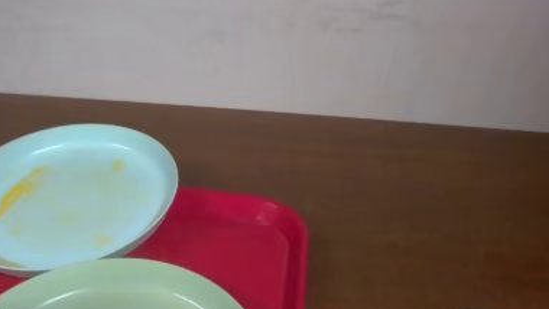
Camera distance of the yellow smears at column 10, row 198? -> approximately 38.4 centimeters
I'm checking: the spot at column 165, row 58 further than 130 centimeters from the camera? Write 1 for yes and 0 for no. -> 0
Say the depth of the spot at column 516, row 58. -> approximately 59.7 centimeters
